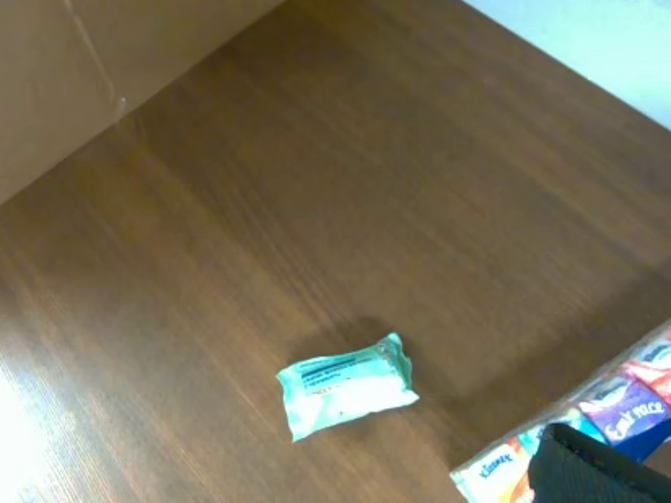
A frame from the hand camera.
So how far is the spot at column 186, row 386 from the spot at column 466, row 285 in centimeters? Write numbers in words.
Twenty-nine centimetres.
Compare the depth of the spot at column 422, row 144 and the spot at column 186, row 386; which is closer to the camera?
The spot at column 186, row 386.
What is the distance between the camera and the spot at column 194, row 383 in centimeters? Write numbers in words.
Forty-nine centimetres.
